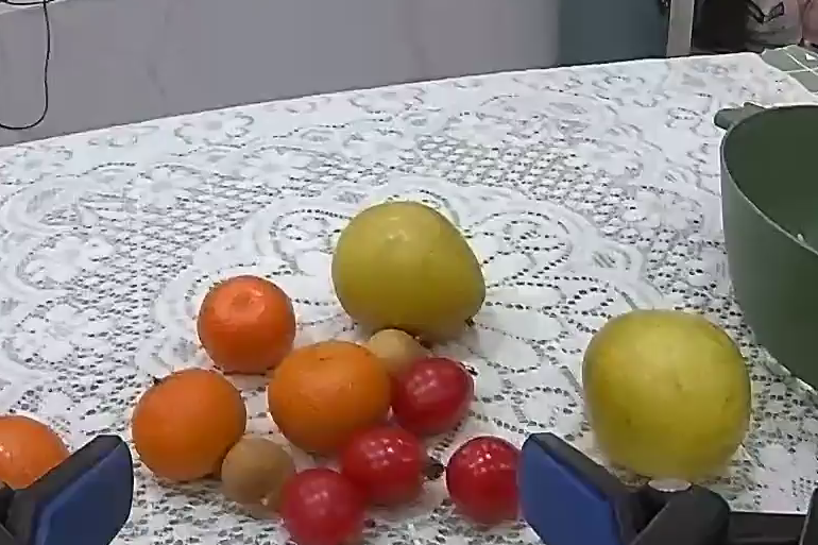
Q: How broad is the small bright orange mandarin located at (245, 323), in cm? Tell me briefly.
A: The small bright orange mandarin located at (245, 323): about 4.3 cm.
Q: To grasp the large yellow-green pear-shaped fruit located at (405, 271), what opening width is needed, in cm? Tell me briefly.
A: I'd estimate 6.8 cm.
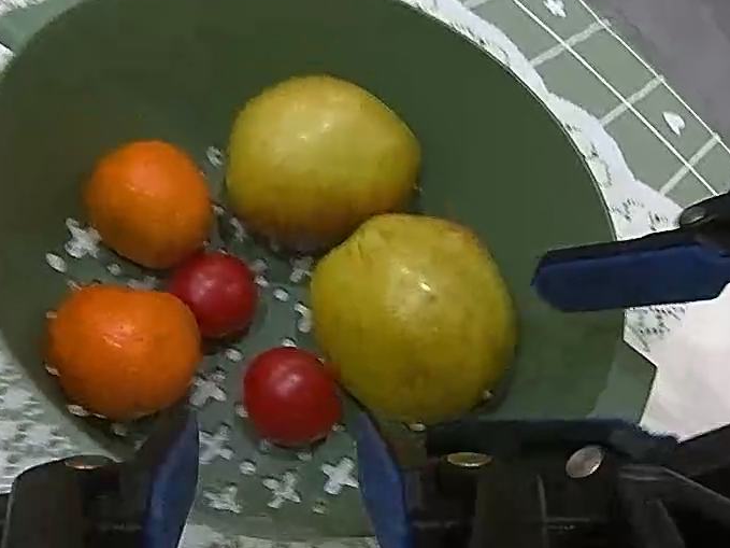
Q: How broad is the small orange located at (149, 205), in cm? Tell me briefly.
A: The small orange located at (149, 205): about 4.0 cm.
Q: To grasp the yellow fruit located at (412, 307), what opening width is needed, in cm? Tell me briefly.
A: I'd estimate 6.3 cm.
